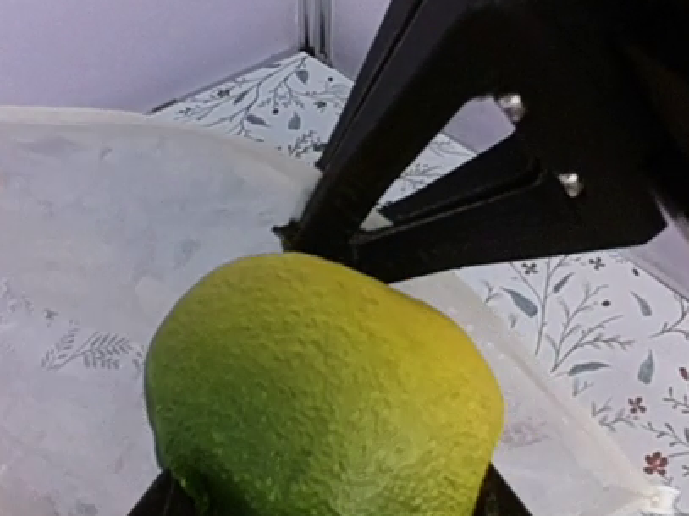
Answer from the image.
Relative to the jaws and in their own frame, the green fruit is 0 cm left, 3 cm up and 1 cm back.
